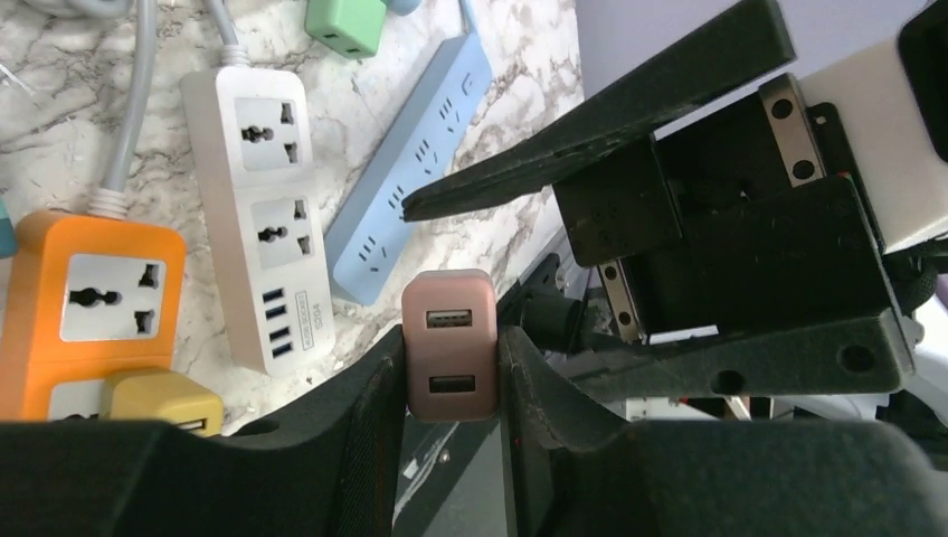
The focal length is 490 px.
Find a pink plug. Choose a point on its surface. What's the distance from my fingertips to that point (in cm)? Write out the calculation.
Where the fingertips would meet: pixel (454, 334), depth ≈ 14.9 cm
Pink plug: pixel (449, 346), depth ≈ 13.2 cm
Forward = object depth - fingertip depth = 13.2 - 14.9 = -1.7 cm
Right of the fingertips ≈ 0.0 cm
Down from the fingertips ≈ 0.1 cm
Straight-line distance = sqrt(forward^2 + right^2 + down^2) = sqrt((-1.7)^2 + 0.0^2 + 0.1^2) = 1.7 cm
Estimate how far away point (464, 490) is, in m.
0.496
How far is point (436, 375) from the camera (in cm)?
13.3
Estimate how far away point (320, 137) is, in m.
0.303
